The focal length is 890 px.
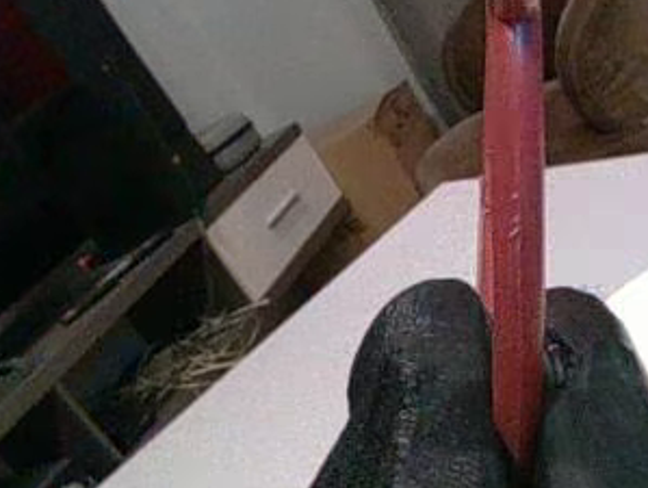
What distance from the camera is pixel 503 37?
73 mm

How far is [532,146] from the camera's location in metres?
0.071

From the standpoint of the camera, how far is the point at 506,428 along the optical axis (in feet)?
0.232

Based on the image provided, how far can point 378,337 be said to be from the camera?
0.272ft

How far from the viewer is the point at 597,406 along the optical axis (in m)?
0.068

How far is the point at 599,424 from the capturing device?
0.216ft
